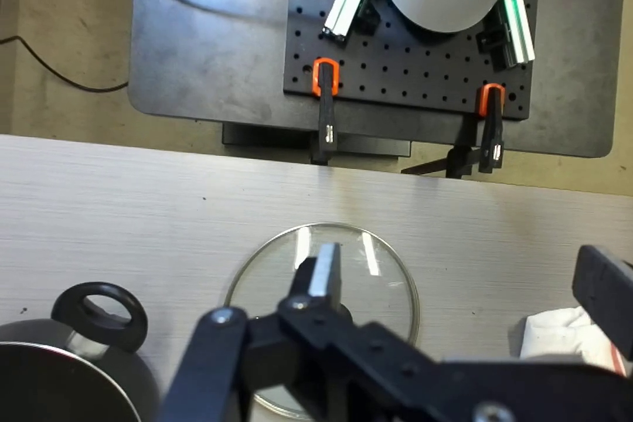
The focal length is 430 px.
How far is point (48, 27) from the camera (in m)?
1.268
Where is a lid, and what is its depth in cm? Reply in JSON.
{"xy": [378, 289], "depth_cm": 56.4}
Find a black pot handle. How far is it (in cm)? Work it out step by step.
Pixel: (102, 327)
Opposite edges: (92, 340), (114, 284)
Size in pixels = sqrt((114 - 92)^2 + (340 - 284)^2) = 60 px
Actual size: about 5.5 cm
Distance = focal length * actual size / size in pixels = 430 * 5.5 / 60 = 39.4 cm
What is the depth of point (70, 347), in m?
0.408
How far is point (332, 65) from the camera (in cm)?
47.9
